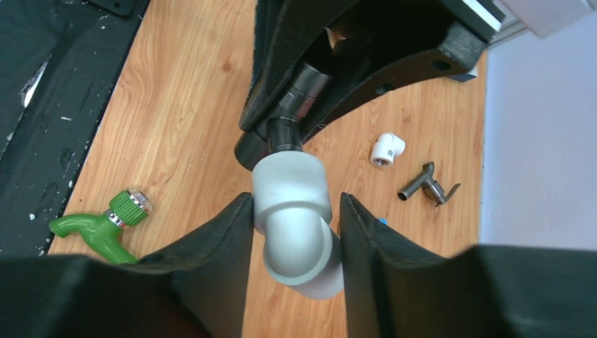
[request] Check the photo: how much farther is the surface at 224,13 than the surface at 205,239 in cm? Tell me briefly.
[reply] Something like 34.1cm.
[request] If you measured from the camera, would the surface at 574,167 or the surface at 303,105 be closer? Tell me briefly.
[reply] The surface at 303,105, I think.
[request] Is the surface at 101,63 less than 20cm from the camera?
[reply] no
